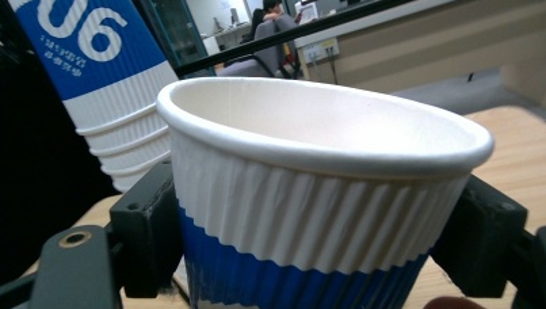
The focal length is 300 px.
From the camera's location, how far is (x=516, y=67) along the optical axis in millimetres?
1657

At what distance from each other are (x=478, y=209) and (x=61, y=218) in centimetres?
142.6

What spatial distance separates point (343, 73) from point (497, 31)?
69.9cm

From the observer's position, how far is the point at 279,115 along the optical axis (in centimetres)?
12.3

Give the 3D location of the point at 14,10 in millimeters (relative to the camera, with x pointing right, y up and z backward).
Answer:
(-143, 80, -165)

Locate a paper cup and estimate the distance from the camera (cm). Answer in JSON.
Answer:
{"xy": [316, 195], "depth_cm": 5.0}

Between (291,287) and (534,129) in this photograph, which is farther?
(534,129)

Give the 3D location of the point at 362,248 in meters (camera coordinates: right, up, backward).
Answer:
(0.017, -0.018, -0.055)

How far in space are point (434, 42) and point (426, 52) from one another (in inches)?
2.03

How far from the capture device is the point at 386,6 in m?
1.00

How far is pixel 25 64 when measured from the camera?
43.38 inches

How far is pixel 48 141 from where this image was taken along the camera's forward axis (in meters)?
1.18

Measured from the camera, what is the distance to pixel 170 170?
85mm

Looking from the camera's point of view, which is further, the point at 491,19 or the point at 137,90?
the point at 491,19

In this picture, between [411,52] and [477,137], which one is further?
[411,52]

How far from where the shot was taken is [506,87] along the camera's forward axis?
1817mm

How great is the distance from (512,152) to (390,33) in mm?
1200

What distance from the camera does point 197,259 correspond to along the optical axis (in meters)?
0.07
